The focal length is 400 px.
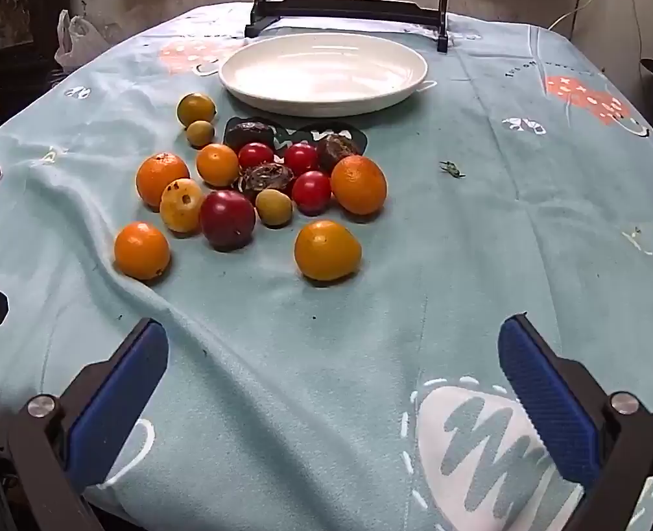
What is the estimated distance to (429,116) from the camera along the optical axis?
15.96 inches

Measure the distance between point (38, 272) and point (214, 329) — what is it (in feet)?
0.519

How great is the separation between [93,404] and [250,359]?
0.472ft

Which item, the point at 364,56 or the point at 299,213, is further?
the point at 364,56

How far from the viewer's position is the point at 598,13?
2.954 ft

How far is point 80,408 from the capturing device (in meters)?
0.070

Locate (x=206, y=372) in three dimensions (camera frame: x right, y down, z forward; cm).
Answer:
(-6.0, 5.5, 19.0)

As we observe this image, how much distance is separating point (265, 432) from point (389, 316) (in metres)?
0.103

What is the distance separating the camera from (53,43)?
45.57 inches

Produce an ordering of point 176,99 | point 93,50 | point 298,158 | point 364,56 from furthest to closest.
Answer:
point 93,50 → point 364,56 → point 176,99 → point 298,158

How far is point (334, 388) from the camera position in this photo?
0.649 ft

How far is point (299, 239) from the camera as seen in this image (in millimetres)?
246

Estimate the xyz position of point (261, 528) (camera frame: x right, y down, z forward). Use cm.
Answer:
(-2.8, 11.6, 14.5)

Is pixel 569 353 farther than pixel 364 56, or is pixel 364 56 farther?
pixel 364 56

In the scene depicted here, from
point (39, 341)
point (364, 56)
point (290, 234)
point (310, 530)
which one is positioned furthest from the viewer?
point (364, 56)

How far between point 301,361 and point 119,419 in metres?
0.137

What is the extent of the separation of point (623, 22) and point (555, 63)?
87.1 cm

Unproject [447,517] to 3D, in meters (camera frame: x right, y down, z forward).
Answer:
(0.050, 0.111, 0.142)

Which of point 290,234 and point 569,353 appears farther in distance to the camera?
point 290,234

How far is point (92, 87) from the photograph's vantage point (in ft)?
1.550

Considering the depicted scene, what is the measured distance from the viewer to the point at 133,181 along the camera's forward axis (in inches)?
13.06

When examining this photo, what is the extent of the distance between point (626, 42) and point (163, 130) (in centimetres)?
146.9

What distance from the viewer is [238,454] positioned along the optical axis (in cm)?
16.6
